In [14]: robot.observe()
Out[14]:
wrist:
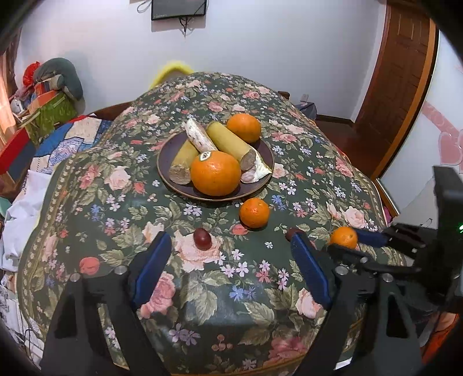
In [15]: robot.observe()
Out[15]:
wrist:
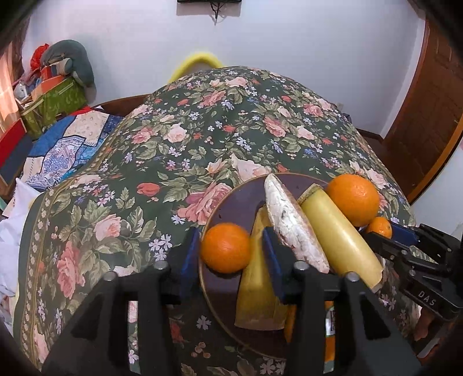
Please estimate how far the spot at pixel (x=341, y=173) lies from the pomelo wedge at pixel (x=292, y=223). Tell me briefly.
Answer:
20.0 centimeters or so.
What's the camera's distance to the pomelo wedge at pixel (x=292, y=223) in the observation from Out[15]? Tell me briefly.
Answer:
11.5 centimeters, roughly.
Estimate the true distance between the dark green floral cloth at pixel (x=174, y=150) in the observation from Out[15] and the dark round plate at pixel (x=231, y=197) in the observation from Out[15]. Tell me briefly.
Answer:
Close to 15.4 centimeters.
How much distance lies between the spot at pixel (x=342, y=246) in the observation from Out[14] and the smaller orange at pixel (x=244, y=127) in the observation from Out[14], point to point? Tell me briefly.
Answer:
About 23.4 centimeters, straight-line.
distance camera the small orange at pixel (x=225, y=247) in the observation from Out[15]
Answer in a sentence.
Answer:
The camera is 11.9 centimeters from the small orange at pixel (x=225, y=247) in the observation from Out[15].
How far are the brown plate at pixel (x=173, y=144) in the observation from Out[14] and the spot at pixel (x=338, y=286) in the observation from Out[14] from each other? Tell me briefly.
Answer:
Around 31.7 centimeters.
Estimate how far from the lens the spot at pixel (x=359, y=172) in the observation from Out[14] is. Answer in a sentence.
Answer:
I'd say 35.8 centimeters.
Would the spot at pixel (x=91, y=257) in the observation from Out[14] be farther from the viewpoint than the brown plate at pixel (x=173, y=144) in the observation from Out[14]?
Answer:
nope
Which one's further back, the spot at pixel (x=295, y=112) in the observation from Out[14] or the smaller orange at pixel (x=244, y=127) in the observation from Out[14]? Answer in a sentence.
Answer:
My answer is the spot at pixel (x=295, y=112) in the observation from Out[14].
